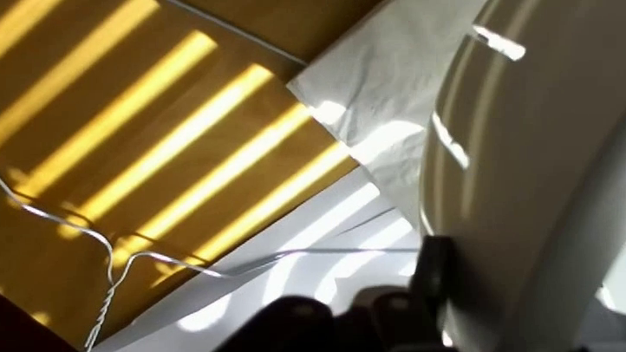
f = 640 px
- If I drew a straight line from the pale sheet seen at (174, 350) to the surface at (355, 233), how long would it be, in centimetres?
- About 12.4 cm.
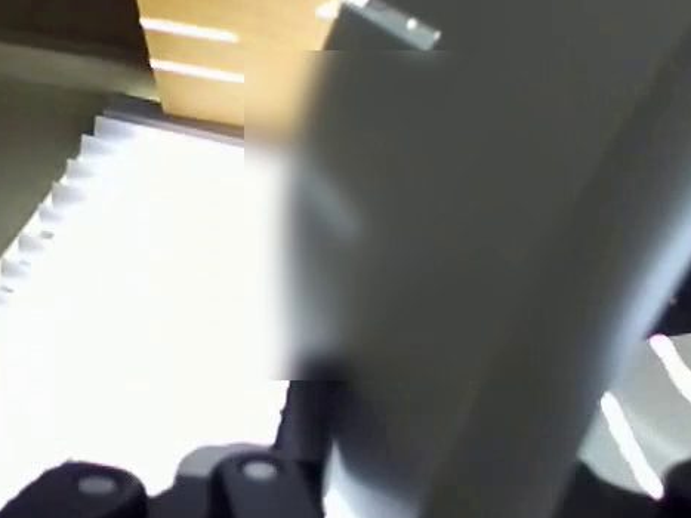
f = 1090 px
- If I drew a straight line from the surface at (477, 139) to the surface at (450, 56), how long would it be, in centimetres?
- About 1.5 cm.
